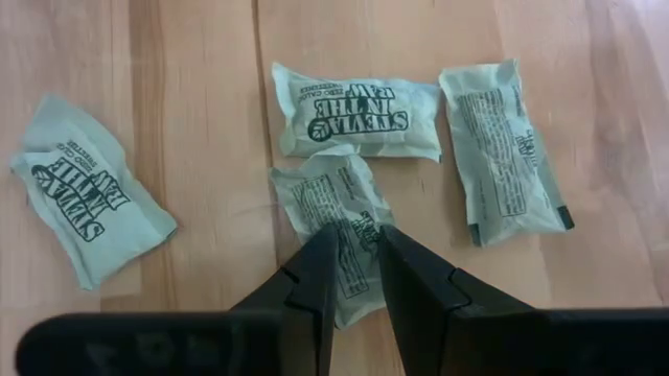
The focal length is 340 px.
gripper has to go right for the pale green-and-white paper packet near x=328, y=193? no
